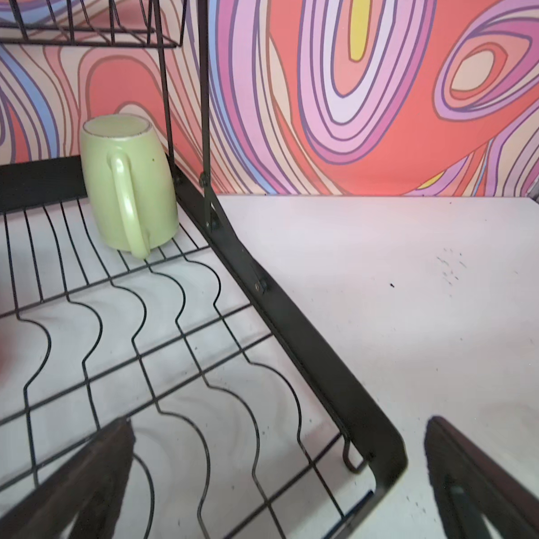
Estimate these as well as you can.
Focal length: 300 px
- fingertip-to-pale yellow-green handled mug distance: 24.9cm
